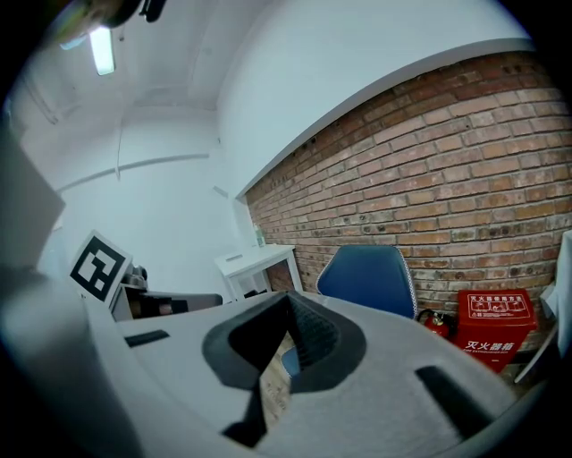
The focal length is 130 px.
Query: Does the gap between the lens and the spot at pixel x=244, y=240 exceed 100 cm? Answer in JSON.
Result: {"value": true}
Query: Give me the range from the camera to the spot at pixel x=307, y=116. Measure in cm. Answer in JSON.
Result: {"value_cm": 56.7}
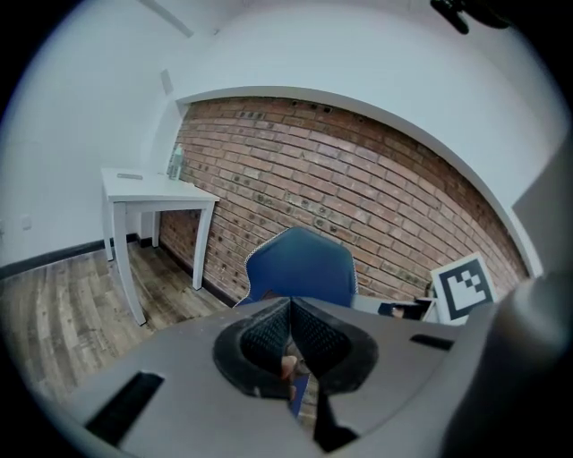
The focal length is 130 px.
Query: Does the gap between the lens and the spot at pixel x=282, y=122 exceed 30 cm? Answer in JSON.
Result: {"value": true}
Query: Give me the range from the camera to the spot at pixel x=209, y=114. Measure in cm. Answer in JSON.
Result: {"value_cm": 75.3}
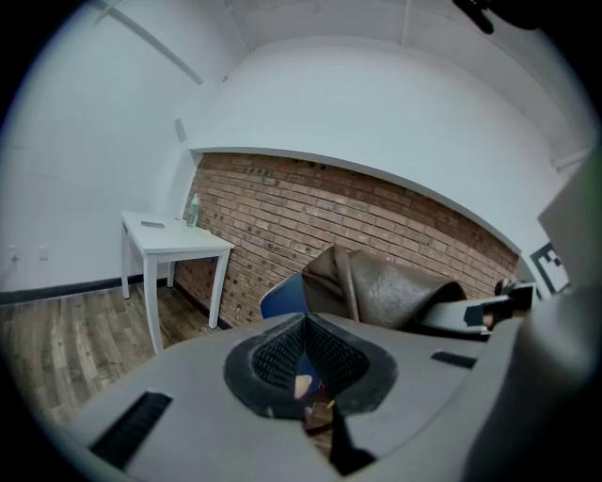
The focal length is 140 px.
Query: Does the gap between the lens and the spot at pixel x=391, y=128 exceed 140 cm? Answer in JSON.
Result: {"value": false}
Query: Give me the range from the camera to the spot at pixel x=419, y=200. Measure in cm. Answer in JSON.
Result: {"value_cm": 66.6}
